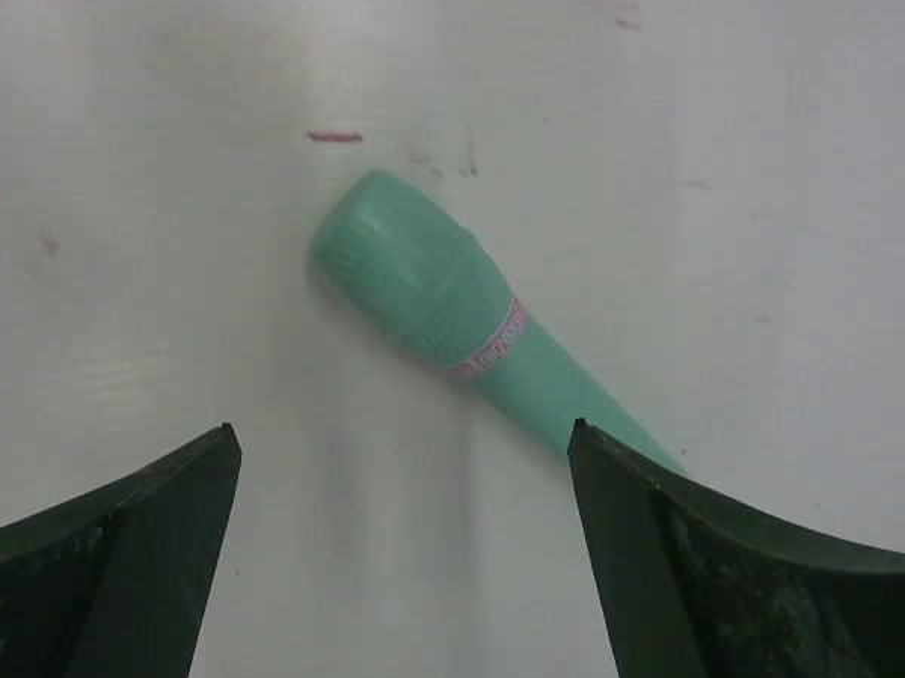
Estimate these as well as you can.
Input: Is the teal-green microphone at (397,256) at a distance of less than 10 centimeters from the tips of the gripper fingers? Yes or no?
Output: yes
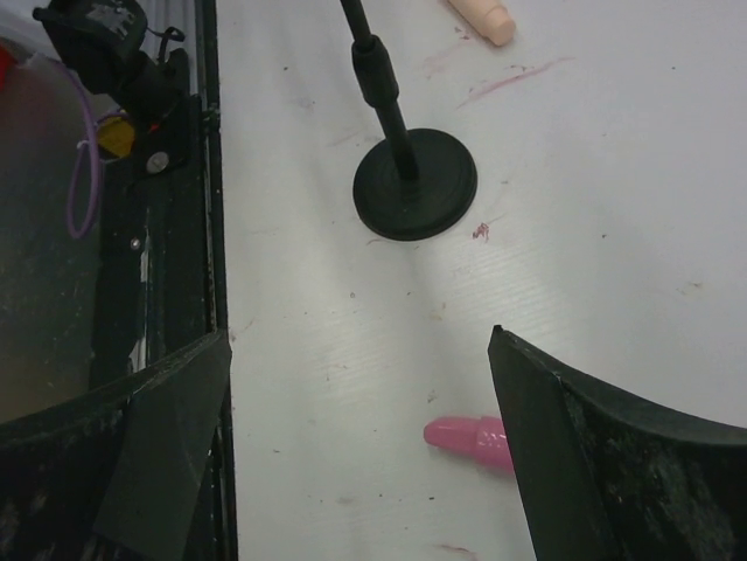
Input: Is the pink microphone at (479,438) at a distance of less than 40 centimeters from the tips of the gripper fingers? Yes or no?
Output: yes
